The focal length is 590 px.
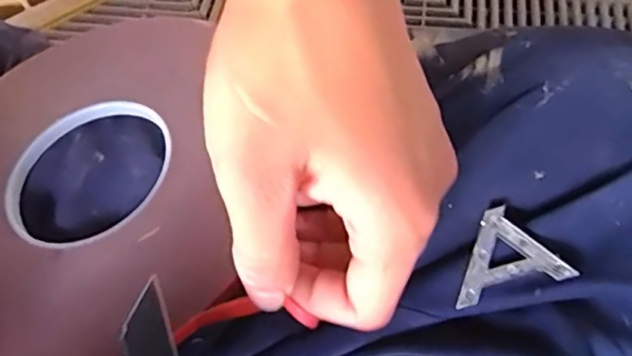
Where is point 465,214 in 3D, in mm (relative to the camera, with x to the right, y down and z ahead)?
(63, 15, 248)

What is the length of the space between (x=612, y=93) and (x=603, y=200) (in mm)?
44

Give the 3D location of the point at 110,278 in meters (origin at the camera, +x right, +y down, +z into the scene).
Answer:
(-0.084, 0.041, 0.242)

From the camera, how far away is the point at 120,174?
0.276 metres

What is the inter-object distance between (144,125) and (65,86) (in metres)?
0.058

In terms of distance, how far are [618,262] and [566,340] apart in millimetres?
39

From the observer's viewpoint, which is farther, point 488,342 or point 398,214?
point 488,342

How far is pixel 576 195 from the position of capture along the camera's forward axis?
241 millimetres

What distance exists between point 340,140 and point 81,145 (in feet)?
0.588

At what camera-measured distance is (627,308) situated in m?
0.239

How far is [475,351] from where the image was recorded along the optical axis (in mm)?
229

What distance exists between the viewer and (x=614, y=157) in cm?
23.9

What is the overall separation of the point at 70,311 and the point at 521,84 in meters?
0.207

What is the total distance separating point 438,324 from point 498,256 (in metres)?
0.037

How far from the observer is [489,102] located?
250 millimetres

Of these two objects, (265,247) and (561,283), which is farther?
(561,283)

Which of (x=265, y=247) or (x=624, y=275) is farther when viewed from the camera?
(x=624, y=275)

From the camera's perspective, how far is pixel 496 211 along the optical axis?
24.2cm

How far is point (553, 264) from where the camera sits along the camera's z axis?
0.234m

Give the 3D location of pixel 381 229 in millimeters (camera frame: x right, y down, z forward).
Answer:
(19, 15, 173)

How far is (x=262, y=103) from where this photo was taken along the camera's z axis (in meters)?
0.157
